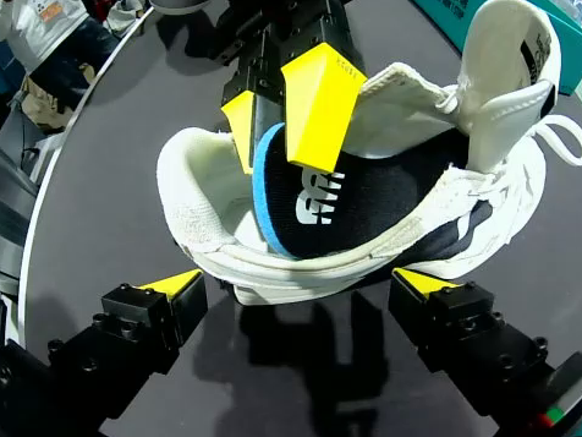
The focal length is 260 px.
<question>distance camera the spot at (x=99, y=76)
Reply in plain English.</question>
<answer>The depth is 33.7 centimeters.</answer>
<question>Tell which is farther away: the spot at (x=125, y=257) or the spot at (x=224, y=398). Reply in plain English.</question>
<answer>I think the spot at (x=125, y=257).</answer>
<question>What distance separates the spot at (x=479, y=250) from the camera? Reply in plain English.</question>
<answer>14.1 centimeters.</answer>
<question>Distance of the spot at (x=128, y=148) from the lens? Reply in plain English.</question>
<answer>I'd say 24.9 centimeters.</answer>
